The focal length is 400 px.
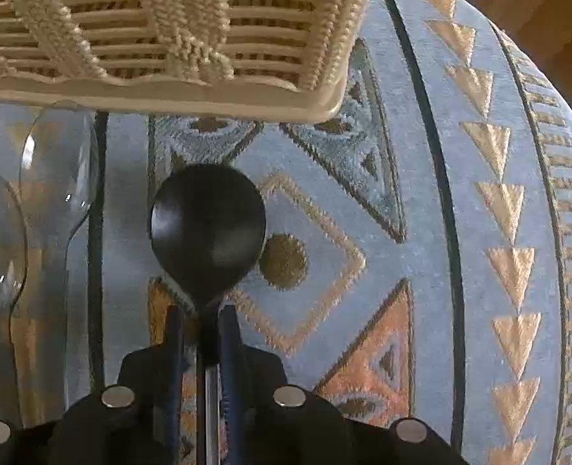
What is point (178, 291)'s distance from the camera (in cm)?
13.3

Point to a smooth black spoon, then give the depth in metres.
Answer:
(209, 234), 0.115 metres

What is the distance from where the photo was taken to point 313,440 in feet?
0.219

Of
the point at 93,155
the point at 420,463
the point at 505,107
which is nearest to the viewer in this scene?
the point at 420,463

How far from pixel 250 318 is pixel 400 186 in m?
0.077

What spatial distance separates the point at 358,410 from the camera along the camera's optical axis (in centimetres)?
13.1

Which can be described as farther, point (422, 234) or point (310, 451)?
point (422, 234)

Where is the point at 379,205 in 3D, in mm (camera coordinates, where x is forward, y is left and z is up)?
(151, -36, 10)

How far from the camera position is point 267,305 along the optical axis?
0.447 ft

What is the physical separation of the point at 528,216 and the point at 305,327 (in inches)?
4.46

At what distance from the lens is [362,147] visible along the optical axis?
0.510ft

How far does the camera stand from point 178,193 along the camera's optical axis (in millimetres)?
115

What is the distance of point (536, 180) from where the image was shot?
6.40 inches

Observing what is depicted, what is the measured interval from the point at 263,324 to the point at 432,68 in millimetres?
136

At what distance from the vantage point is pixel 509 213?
0.157 metres

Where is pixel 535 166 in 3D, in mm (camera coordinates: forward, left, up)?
(164, -123, 30)

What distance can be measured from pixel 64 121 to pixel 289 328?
0.388 feet

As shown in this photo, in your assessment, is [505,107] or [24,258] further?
[505,107]

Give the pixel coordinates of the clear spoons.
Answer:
[57, 167]
